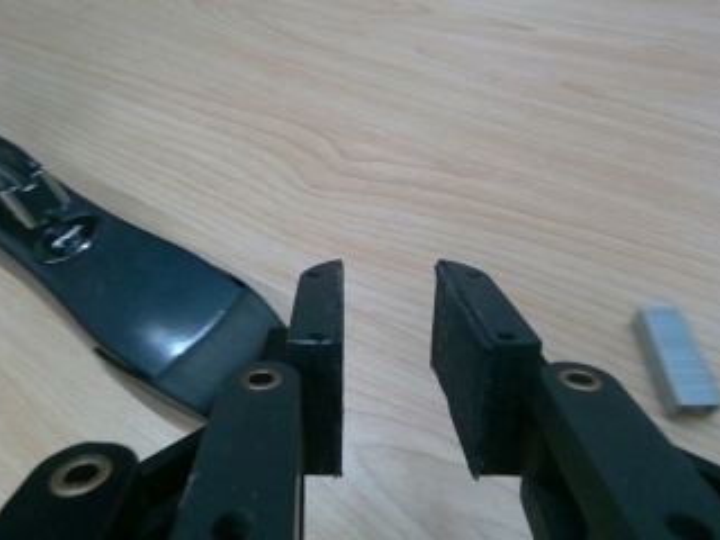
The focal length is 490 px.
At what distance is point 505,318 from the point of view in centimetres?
8.0

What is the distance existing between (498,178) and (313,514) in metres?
0.16

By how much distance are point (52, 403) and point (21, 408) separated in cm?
1.2

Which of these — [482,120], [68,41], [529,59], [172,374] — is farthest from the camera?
[68,41]

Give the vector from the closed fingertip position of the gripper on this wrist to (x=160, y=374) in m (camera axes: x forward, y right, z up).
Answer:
(0.043, -0.070, -0.027)

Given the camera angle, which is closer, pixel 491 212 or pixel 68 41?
pixel 491 212

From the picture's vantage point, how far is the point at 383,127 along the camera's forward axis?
256 millimetres

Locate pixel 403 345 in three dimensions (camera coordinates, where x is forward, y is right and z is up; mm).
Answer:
(174, 15, -27)

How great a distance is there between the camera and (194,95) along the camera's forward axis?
0.29 metres

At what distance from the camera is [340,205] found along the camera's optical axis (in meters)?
0.22

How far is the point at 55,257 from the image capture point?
0.19 m

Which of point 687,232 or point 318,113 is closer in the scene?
point 687,232

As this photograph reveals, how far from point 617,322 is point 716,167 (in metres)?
0.10

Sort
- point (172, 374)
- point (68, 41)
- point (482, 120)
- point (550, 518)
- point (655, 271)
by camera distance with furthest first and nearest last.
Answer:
point (68, 41) → point (482, 120) → point (655, 271) → point (172, 374) → point (550, 518)

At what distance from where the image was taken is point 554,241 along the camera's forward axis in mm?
198

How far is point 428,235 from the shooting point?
0.20 m

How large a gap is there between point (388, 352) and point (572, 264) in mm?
80

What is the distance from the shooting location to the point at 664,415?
0.497ft

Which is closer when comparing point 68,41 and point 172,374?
point 172,374

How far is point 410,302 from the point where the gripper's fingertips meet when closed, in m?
0.07

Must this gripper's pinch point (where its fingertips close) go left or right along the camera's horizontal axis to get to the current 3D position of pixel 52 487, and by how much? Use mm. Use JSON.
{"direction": "left", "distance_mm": 40}

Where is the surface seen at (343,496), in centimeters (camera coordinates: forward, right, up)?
(14.4, -0.5, -6.7)

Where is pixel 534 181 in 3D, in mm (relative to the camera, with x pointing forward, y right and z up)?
(221, 78, 40)

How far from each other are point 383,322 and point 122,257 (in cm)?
10.6

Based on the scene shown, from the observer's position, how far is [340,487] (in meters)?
0.14

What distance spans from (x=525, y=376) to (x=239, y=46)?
1.047 feet

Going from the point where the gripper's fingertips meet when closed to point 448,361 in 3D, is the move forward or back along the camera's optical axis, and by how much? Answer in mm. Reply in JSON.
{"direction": "back", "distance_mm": 21}
